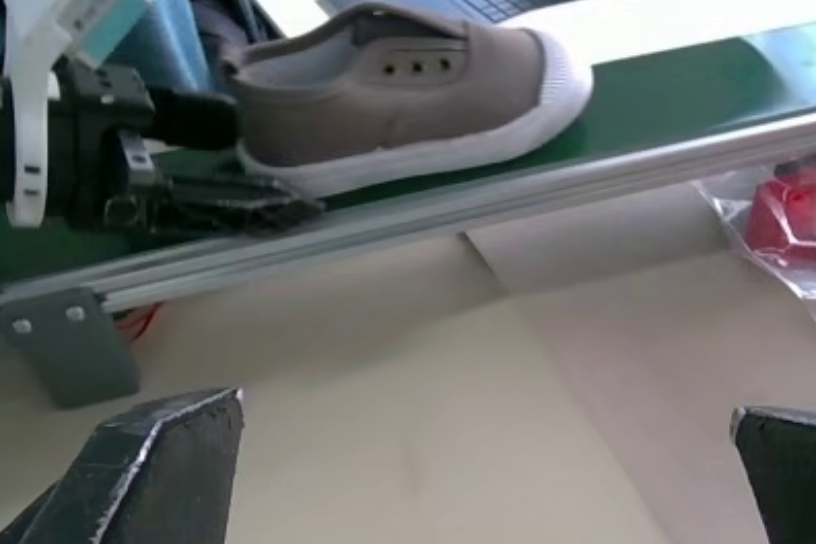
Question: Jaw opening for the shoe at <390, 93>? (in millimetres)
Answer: Just about 67 mm.

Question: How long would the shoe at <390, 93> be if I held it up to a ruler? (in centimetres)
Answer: Roughly 14.2 cm at its longest.

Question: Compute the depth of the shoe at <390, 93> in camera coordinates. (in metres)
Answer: It's roughly 0.326 m from the lens.

